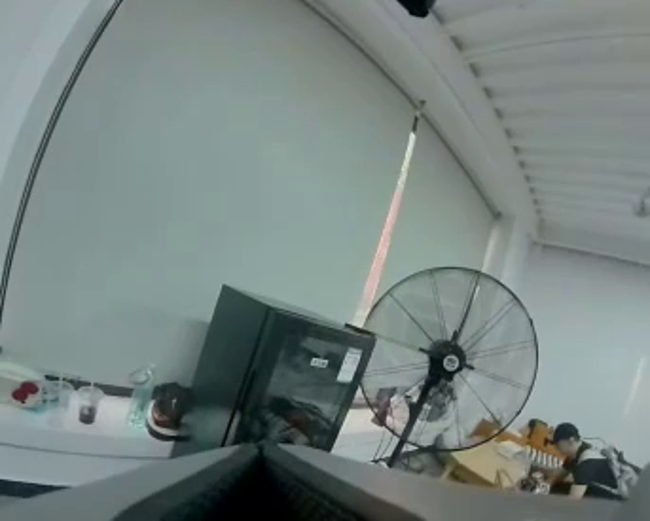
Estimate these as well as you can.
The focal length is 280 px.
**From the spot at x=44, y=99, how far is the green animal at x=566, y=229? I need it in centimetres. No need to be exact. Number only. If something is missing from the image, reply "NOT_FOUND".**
NOT_FOUND

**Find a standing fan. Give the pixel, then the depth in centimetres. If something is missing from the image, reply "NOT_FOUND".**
x=457, y=349, 121 cm

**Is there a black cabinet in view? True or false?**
true

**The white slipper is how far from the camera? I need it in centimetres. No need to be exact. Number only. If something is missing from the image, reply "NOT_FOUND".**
NOT_FOUND

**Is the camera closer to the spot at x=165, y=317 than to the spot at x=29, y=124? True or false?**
false

